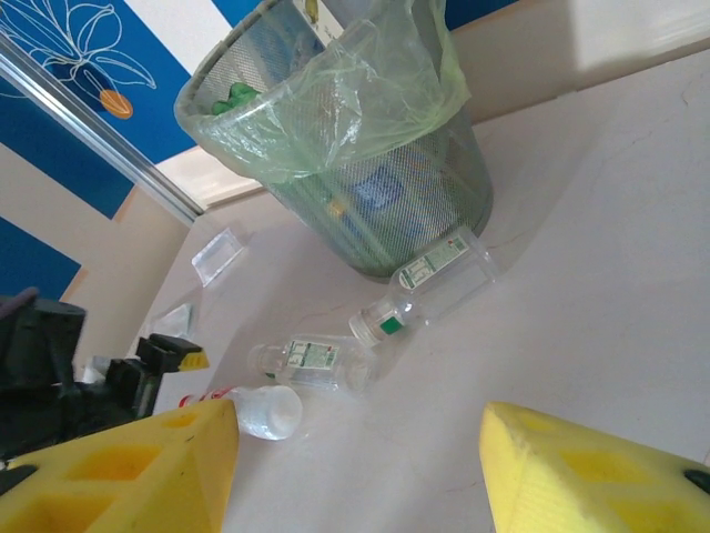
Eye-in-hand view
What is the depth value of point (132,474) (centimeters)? 7.3 centimeters
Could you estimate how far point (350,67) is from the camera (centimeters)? 30.6 centimeters
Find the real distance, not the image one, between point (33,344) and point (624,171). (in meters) 0.572 meters
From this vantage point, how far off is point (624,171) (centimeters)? 45.6 centimeters
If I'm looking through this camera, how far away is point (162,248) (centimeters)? 93.7 centimeters
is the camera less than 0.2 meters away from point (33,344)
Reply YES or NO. NO
